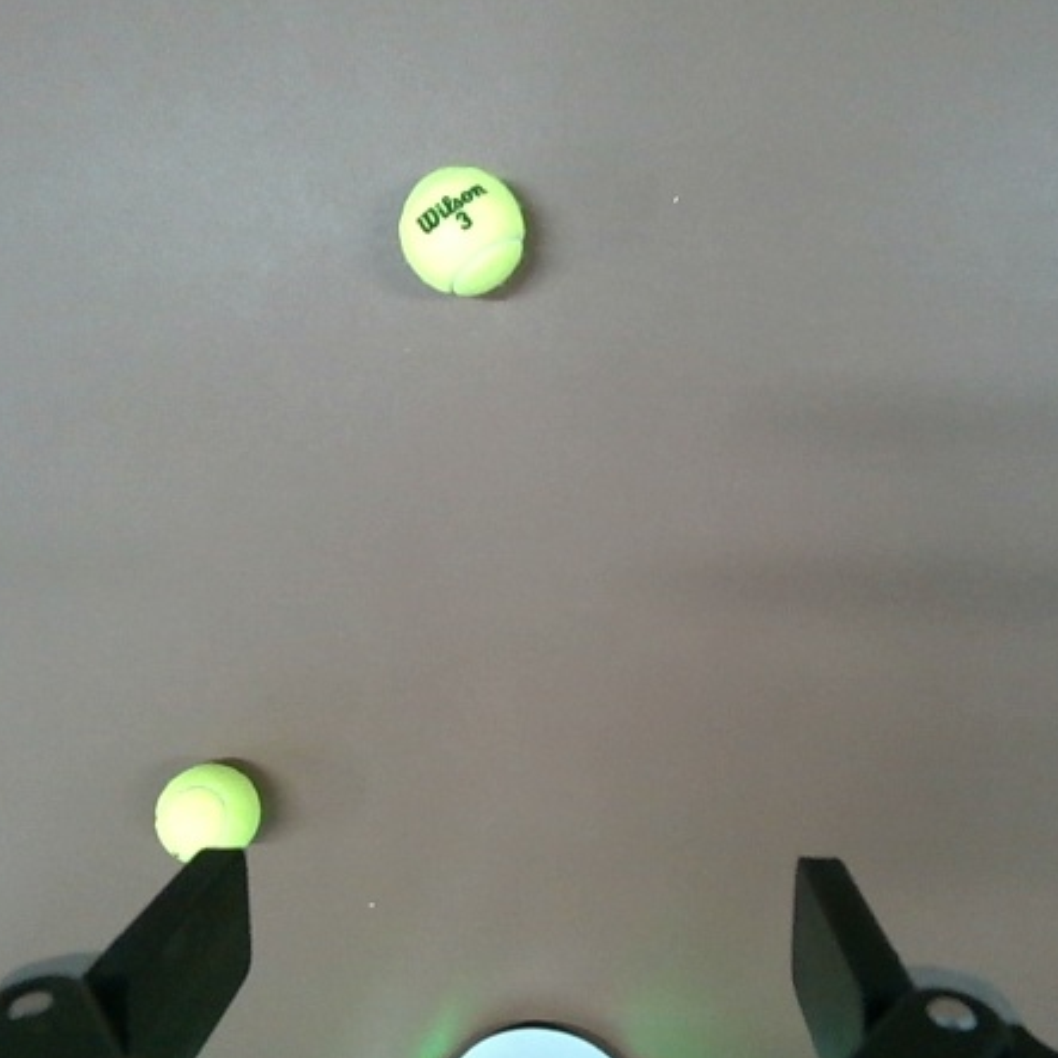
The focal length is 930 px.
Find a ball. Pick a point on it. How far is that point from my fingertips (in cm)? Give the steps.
Where the fingertips would meet: at (522, 909), depth ≈ 16.4 cm
Ball: at (459, 225), depth ≈ 49.0 cm
Ahead = object depth − fingertip depth = 49.0 − 16.4 = 32.6 cm
Right of the fingertips ≈ -5.4 cm
Down from the fingertips ≈ -23.9 cm
Distance = √(ahead² + right² + down²) = √(32.6² + (-5.4)² + (-23.9)²) = 40.8 cm
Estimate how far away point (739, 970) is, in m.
0.68
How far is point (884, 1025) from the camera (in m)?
0.11
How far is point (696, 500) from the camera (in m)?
0.59
